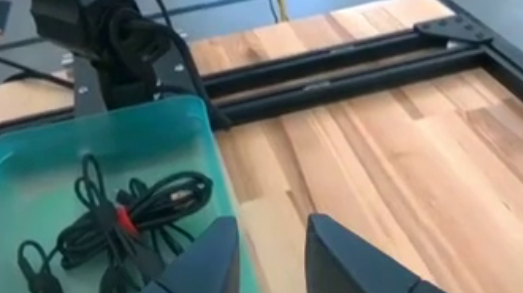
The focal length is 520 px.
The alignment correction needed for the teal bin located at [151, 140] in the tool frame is 7.9 centimeters to the left and 10.3 centimeters down.
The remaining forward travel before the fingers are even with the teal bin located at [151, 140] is 35.0 centimeters.
